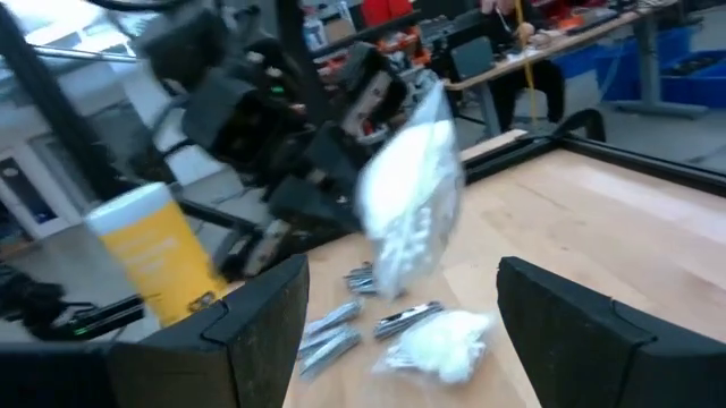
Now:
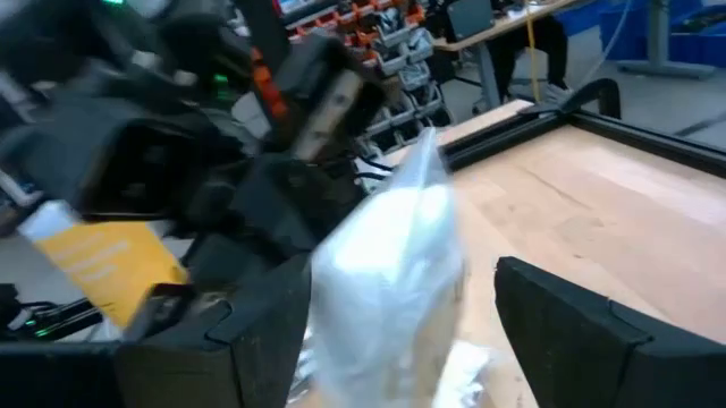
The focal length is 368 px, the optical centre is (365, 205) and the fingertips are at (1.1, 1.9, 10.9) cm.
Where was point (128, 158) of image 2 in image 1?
[241, 118]
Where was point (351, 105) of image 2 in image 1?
[382, 97]
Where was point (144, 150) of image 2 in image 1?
[250, 114]
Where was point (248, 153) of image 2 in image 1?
[310, 127]
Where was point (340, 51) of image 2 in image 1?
[378, 58]
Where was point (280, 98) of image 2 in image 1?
[337, 87]
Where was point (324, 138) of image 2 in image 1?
[366, 119]
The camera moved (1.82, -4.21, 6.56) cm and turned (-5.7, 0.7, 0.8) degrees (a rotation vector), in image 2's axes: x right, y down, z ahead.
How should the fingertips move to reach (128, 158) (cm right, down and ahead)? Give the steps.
Match in image 1: (241, 118)
Lens distortion: small
Corrected for the turn = (241, 118) rotated by (5.7, -0.7, -0.8) degrees = (231, 80)
Parallax in x = 231 - 128 = 103 px
Pixels from centre = 231 - 365 = -134 px
Depth = (focal length * move right - pixels from centre * move ahead) / parallax = (368 * 1.82 - (-134) * 6.56) / 103 = (669.76 - (-879.04)) / 103 = 1548.8 / 103 = 15.0 cm
Right of the camera ~ -9.8 cm
Down from the camera ~ -2.0 cm
From the fingertips = (right, down, depth) - fingertips = (-9.8, -2.0, 15.0) - (1.1, 1.9, 10.9) = (-10.9, -3.9, 4.1) cm
Would the fingertips close on that exact spot? no
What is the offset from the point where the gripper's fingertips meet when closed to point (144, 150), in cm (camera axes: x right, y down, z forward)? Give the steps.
Match in image 1: (250, 114)
Lens distortion: small
Corrected for the turn = (250, 114) rotated by (5.7, -0.7, -0.8) degrees = (240, 75)
Parallax in x = 240 - 144 = 96 px
Pixels from centre = 240 - 365 = -125 px
Depth = (focal length * move right - pixels from centre * move ahead) / parallax = (368 * 1.82 - (-125) * 6.56) / 96 = (669.76 - (-820)) / 96 = 1489.76 / 96 = 15.5 cm
Right of the camera = (x - centre x) * depth / focal length = (144 - 365) * 15.5 / 368 = -9.3 cm
Down from the camera = (y - centre y) * depth / focal length = (150 - 205) * 15.5 / 368 = -2.3 cm
From the fingertips = (right, down, depth) - fingertips = (-9.3, -2.3, 15.5) - (1.1, 1.9, 10.9) = (-10.4, -4.2, 4.6) cm
Would the fingertips close on that exact spot? no
